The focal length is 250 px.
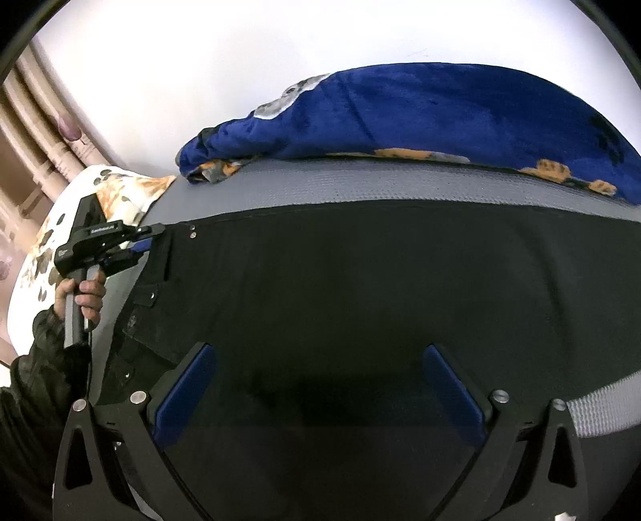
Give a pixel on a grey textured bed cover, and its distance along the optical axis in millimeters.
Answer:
(360, 186), 269 millimeters

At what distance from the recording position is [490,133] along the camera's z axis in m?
0.18

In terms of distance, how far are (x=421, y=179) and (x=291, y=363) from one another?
0.23m

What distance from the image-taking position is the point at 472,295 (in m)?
0.16

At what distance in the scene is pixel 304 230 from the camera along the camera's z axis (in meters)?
0.25

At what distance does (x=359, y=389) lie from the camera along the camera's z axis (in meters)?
0.15

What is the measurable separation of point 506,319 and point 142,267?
482 mm

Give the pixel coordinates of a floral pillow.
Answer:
[104,200]

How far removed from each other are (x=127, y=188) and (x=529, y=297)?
701mm

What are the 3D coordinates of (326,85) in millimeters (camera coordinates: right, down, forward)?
(8, -215, 225)

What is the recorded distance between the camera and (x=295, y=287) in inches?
8.45

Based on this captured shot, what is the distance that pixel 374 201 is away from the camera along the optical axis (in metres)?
0.24

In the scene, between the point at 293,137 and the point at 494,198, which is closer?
the point at 494,198

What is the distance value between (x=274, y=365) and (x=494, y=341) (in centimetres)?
16.7

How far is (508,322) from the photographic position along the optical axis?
14.2cm

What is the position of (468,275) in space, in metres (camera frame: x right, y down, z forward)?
(0.119, 0.003, 0.171)

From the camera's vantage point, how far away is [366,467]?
12.5 centimetres

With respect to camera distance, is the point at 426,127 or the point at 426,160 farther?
the point at 426,160

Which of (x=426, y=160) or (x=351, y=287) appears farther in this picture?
(x=426, y=160)
